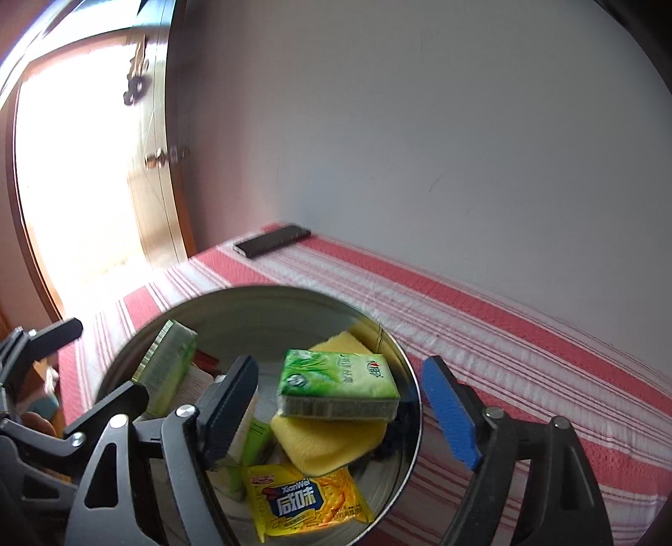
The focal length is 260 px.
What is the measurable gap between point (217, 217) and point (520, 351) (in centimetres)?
91.7

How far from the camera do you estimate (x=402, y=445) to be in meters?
0.165

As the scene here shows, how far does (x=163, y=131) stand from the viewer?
0.560m

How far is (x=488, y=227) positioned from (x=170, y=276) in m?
0.552

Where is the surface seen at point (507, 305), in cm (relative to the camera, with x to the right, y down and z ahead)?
(26.9, 2.5, 35.2)

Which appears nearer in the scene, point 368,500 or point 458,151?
point 368,500

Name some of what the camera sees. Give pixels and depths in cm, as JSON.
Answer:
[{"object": "yellow sponge", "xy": [331, 441], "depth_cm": 14.1}, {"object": "yellow cracker packet", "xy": [306, 500], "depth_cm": 12.5}, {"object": "black phone", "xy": [272, 240], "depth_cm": 50.8}, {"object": "round metal bowl", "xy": [293, 291], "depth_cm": 26.9}]

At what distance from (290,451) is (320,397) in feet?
0.142

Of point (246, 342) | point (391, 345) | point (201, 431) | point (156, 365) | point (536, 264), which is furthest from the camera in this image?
point (536, 264)

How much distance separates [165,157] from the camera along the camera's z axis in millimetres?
610

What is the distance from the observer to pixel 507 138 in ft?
0.856

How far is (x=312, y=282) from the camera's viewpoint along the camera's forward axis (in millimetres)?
395

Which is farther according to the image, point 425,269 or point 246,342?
point 425,269

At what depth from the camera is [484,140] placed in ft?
0.933

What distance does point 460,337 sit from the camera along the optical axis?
0.972ft

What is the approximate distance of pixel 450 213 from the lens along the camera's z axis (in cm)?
37.5

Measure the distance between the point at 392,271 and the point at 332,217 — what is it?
0.605ft

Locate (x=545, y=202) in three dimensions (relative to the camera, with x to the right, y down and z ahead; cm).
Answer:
(29.6, -12.4, 26.7)
